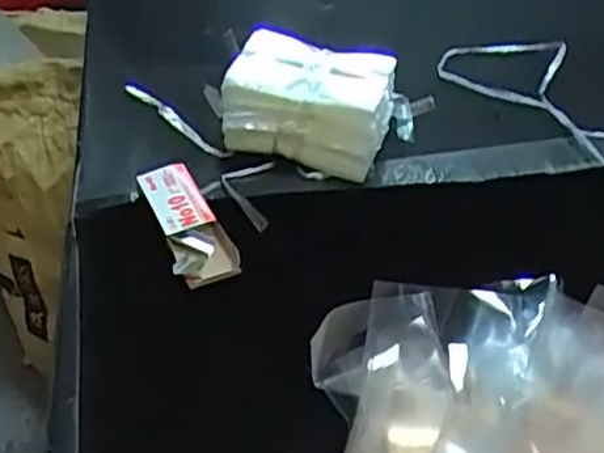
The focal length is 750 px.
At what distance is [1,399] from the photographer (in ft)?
3.860

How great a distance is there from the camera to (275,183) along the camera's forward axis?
0.463 metres

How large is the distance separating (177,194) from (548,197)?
236 mm

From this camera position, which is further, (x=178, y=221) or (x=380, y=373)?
(x=178, y=221)

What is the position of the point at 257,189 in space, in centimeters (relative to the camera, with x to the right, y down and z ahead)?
(-2.7, -2.3, 46.2)

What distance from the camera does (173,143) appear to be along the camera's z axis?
1.582 feet

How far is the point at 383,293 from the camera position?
31.2 centimetres

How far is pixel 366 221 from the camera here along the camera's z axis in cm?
44.9

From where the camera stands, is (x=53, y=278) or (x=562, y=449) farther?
(x=53, y=278)

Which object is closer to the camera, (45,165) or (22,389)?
(45,165)

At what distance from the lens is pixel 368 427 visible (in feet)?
0.982

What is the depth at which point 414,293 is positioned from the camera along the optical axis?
314 mm

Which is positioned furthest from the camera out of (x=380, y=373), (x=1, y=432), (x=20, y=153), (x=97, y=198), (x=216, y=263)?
(x=1, y=432)

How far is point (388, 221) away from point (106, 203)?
0.547 feet

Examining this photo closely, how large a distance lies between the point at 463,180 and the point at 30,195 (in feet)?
2.010

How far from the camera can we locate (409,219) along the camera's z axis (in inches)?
18.09

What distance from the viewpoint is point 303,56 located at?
476 mm

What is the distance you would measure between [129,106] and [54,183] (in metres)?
0.378

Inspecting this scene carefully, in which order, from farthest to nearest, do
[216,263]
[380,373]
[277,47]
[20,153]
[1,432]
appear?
1. [1,432]
2. [20,153]
3. [277,47]
4. [216,263]
5. [380,373]

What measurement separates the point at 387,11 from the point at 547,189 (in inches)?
10.10

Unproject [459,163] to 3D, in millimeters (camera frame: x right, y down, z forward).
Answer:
(100, -40, 477)

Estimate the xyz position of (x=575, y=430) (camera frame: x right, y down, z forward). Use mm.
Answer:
(112, 83, 307)

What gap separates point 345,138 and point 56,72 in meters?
0.566
